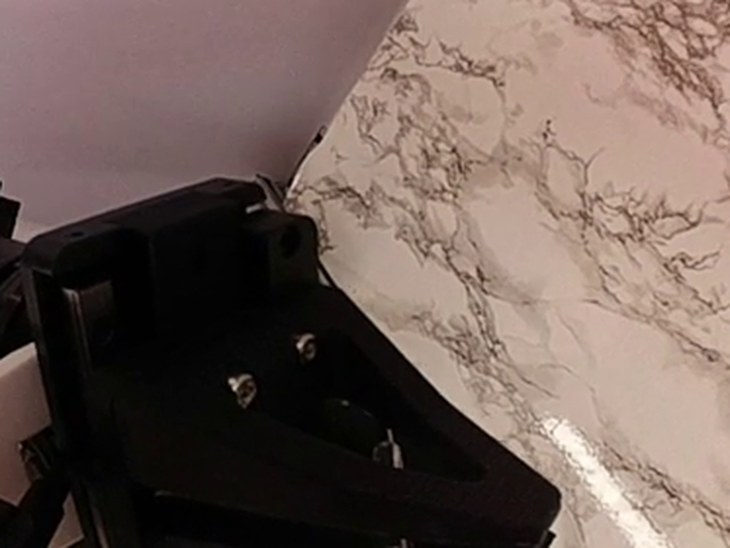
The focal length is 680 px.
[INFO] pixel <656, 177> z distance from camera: 39.7 cm
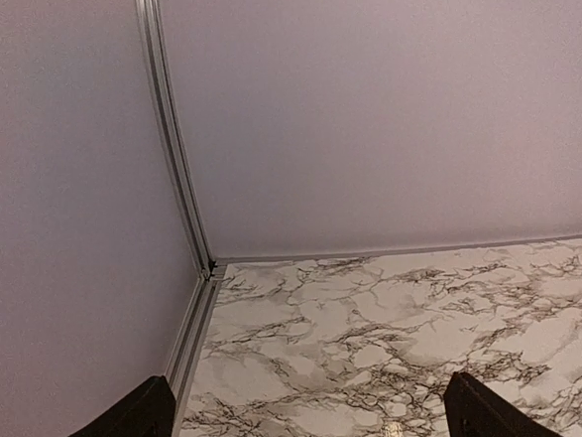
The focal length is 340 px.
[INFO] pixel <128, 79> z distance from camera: 45.9 cm
